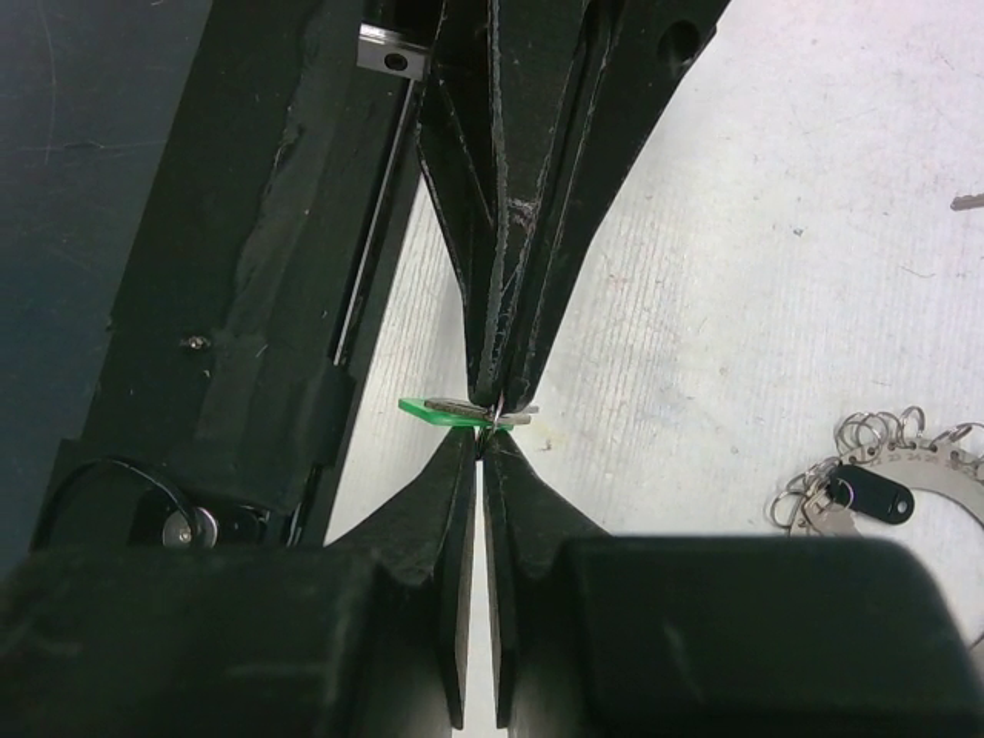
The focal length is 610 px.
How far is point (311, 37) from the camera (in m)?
0.374
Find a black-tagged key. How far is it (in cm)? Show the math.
Pixel: (886, 500)
Edges: (831, 478), (914, 511)
Size in the image = √((914 - 831)² + (511 - 478)²) = 89 px
Actual size ≈ 4.7 cm
Distance = focal length × actual size / size in the image = 610 × 4.7 / 89 = 32.2 cm
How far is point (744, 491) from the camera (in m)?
0.324
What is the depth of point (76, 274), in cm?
35.5
